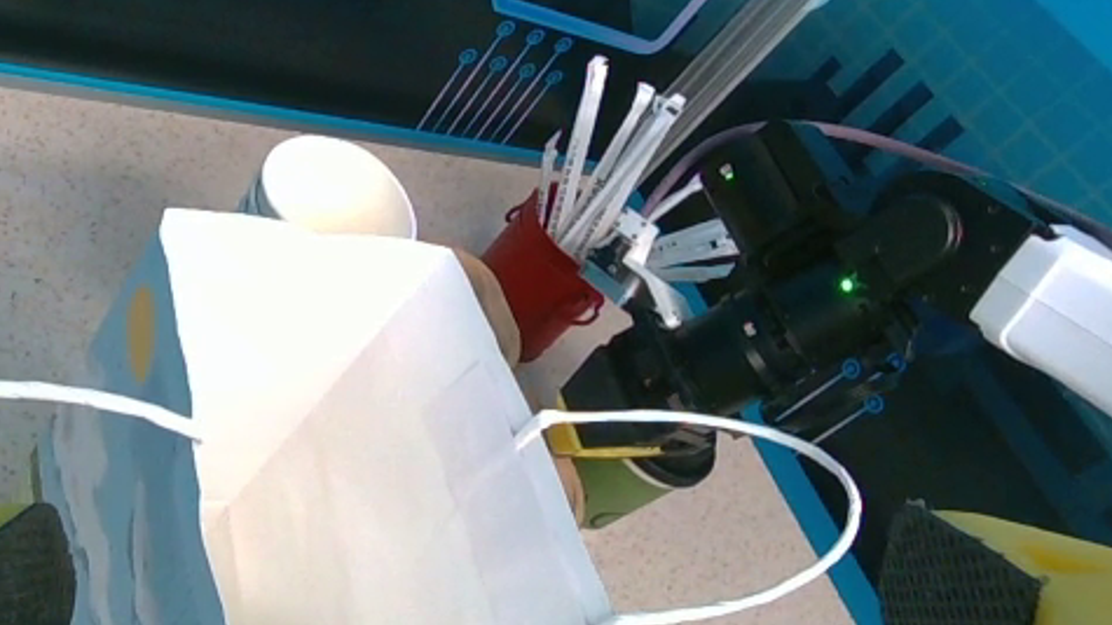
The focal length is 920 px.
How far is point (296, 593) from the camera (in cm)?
39.9
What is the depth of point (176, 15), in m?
0.690
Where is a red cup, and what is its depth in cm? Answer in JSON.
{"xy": [548, 298], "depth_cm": 68.4}
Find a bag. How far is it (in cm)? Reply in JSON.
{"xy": [408, 621], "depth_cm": 33.5}
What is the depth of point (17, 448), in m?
0.477
